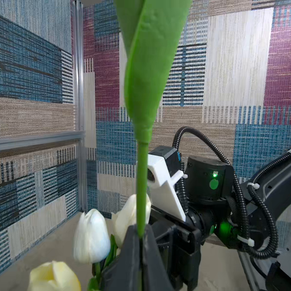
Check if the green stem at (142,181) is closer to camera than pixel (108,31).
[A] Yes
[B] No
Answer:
[A]
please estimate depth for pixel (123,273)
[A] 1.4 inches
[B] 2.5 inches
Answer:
[B]
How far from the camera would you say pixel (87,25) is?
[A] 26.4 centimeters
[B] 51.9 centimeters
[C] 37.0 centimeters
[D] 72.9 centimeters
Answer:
[D]
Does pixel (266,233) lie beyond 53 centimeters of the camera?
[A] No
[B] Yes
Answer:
[A]
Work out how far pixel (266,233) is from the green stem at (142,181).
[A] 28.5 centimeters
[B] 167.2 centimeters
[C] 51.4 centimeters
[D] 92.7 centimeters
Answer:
[A]
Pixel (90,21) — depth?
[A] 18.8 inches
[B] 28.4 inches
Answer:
[B]
